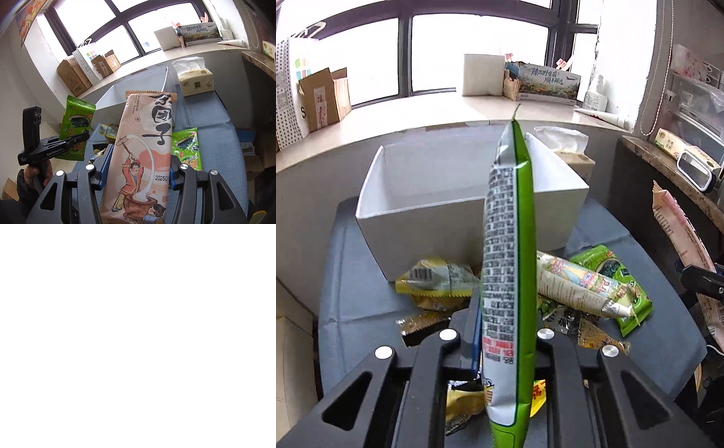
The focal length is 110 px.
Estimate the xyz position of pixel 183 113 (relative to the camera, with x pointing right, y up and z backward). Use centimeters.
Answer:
(15.5, 1.8, -32.1)

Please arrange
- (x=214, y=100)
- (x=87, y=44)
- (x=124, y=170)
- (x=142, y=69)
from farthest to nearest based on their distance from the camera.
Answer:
(x=87, y=44)
(x=142, y=69)
(x=214, y=100)
(x=124, y=170)

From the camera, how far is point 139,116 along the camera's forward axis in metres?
0.111

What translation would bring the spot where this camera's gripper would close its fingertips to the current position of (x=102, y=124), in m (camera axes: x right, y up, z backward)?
(-0.115, 0.017, -0.221)

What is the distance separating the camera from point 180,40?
52.1cm

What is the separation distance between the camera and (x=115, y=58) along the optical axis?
0.918 meters

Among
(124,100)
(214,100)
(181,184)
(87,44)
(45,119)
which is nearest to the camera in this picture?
(181,184)

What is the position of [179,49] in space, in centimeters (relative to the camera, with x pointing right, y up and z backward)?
(28.4, 45.3, -53.2)

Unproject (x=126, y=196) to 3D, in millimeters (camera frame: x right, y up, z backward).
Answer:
(-8, -62, -69)

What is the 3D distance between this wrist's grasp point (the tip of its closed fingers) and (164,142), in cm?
4.8

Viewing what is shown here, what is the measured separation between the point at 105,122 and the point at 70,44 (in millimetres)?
1280

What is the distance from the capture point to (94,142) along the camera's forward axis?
17.26 inches

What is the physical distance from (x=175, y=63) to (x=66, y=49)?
1323mm

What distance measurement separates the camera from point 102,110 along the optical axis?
35.5 centimetres

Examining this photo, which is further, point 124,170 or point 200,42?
point 200,42

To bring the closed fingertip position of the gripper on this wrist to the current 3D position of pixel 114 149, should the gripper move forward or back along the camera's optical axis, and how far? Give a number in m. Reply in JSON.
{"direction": "back", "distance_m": 0.035}

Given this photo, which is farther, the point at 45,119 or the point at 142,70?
the point at 45,119

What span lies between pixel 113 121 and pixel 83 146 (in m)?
0.172

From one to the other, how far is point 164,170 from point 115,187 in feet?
0.142

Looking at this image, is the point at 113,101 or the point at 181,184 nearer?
the point at 181,184

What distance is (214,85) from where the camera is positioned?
409mm

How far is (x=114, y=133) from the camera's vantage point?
32.5cm

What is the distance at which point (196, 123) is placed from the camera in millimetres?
268

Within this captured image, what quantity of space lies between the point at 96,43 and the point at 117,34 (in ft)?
0.882

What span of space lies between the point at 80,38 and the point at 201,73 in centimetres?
134.3

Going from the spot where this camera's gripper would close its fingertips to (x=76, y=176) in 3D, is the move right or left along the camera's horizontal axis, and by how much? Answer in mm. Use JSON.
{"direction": "left", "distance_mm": 48}

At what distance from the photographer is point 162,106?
0.366 feet
